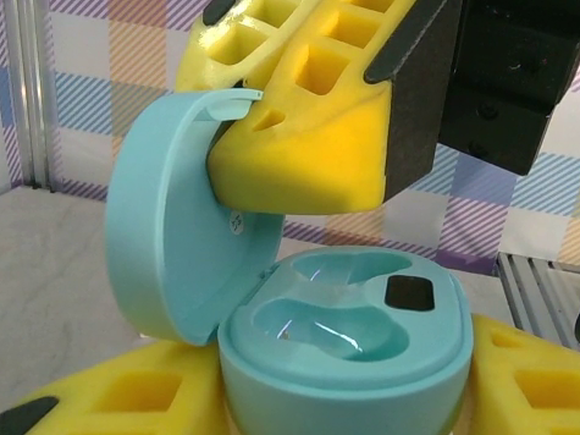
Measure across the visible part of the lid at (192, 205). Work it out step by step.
True span ≈ 3.6 cm
Edges: (186, 93), (200, 343)
Span in pixels = √((200 − 186)² + (343 − 93)²) = 250 px
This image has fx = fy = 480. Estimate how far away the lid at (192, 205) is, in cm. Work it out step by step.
Distance = focal length × true span ÷ span in pixels = 480 × 3.6 ÷ 250 = 6.9 cm
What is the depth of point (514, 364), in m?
0.068
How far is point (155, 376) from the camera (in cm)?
6.6
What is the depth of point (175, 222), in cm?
6.7
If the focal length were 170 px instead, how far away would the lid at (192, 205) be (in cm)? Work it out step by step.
Distance = focal length × true span ÷ span in pixels = 170 × 3.6 ÷ 250 = 2.4 cm
